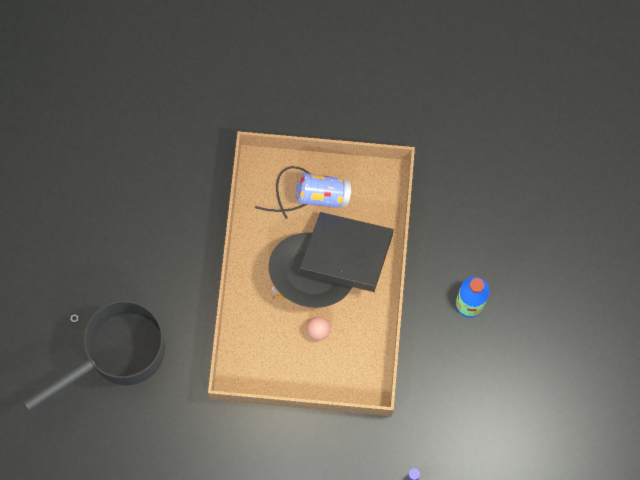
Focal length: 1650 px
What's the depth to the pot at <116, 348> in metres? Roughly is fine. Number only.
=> 3.6
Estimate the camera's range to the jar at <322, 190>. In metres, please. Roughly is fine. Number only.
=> 3.7
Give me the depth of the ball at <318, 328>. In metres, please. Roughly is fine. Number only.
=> 3.6
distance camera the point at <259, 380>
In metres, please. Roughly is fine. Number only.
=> 3.6
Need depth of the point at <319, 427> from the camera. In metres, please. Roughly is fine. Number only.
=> 3.6
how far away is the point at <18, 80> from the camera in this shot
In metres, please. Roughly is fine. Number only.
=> 3.8
